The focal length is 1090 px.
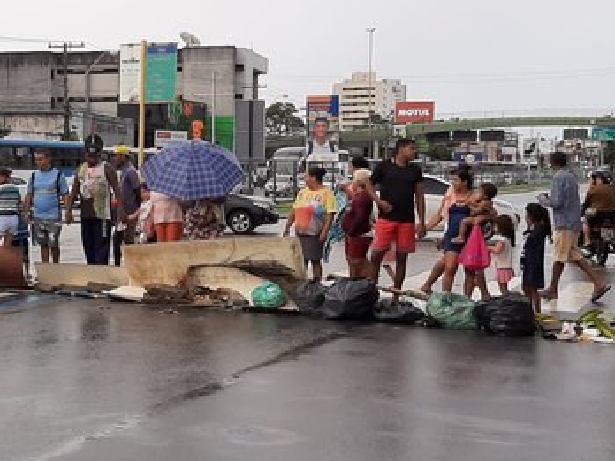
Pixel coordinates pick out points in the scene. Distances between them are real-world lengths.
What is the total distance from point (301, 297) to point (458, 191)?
2.39 meters

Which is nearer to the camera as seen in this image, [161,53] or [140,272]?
[140,272]

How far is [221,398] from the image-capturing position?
7470 mm

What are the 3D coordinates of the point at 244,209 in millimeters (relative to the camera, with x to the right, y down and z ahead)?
(-1598, -536, 27569)

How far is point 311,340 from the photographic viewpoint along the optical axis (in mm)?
10233

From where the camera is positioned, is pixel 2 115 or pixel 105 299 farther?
pixel 2 115

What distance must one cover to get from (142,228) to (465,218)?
4.16 m

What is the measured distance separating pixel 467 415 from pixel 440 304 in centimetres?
397

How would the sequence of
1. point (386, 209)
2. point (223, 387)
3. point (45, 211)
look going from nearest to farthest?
1. point (223, 387)
2. point (386, 209)
3. point (45, 211)

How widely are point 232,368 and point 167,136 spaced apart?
1502 inches

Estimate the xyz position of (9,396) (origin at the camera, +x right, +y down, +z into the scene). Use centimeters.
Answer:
(-201, 113, 725)

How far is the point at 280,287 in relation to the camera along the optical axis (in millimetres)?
12124

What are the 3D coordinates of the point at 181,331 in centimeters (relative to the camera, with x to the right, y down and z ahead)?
(-123, 97, 1056)

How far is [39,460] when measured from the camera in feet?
18.6

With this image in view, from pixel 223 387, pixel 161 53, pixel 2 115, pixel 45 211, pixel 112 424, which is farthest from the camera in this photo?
pixel 2 115

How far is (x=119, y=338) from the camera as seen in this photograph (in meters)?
10.0

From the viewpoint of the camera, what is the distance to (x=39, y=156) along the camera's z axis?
14.3 m

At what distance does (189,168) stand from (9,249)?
8.21 feet

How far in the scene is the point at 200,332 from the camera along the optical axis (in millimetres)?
10471

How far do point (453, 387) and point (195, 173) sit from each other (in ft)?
19.7

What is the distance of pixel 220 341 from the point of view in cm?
997

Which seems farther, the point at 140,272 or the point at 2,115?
the point at 2,115

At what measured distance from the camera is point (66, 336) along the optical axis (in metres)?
9.99
